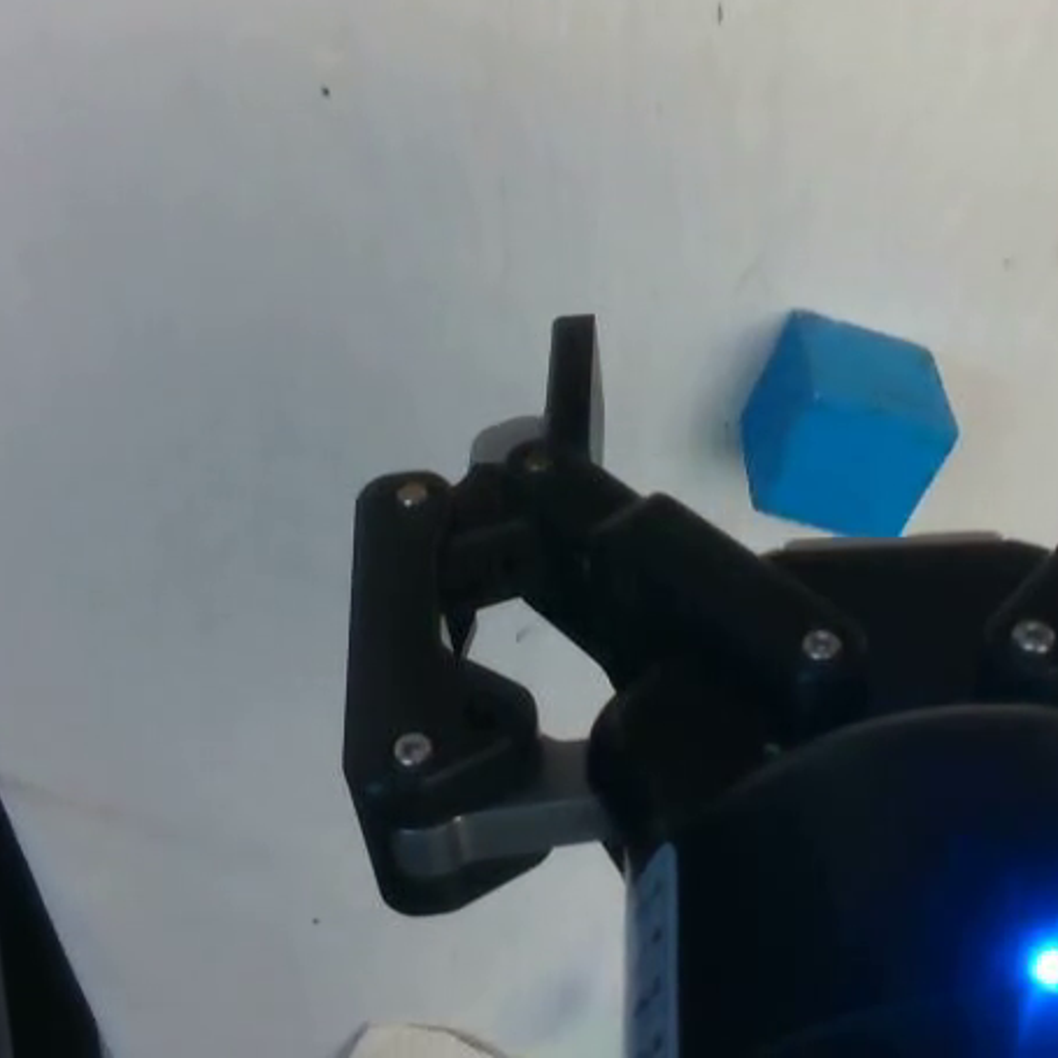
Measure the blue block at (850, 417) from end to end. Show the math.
True size: about 6.7 cm
Opposite edges: (814, 527), (879, 333)
Size in pixels = sqrt((879 - 814)^2 + (527 - 333)^2) = 205 px
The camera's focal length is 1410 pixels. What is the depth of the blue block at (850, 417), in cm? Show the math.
Distance from the camera = focal length * true size / size in pixels = 1410 * 6.7 / 205 = 46.1 cm
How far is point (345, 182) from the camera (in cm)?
42.2
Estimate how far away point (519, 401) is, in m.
0.47
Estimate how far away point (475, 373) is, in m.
0.47
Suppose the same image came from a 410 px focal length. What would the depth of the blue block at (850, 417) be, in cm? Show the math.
Distance from the camera = focal length * true size / size in pixels = 410 * 6.7 / 205 = 13.4 cm
